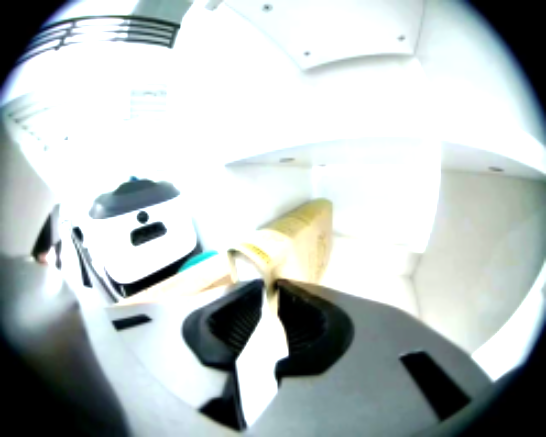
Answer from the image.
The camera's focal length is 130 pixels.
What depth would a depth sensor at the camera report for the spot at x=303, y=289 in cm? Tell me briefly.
Roughly 8 cm.

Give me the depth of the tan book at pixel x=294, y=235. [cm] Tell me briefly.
Estimated at 13 cm.

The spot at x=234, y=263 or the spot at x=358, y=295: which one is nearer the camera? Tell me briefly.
The spot at x=234, y=263 is closer.

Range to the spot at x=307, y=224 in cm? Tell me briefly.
I'd say 15 cm.

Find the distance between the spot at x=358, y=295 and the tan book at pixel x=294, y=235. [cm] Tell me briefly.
About 21 cm, straight-line.

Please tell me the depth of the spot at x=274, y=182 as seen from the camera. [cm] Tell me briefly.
I'd say 16 cm.

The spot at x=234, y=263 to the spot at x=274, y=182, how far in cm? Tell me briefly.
About 11 cm.

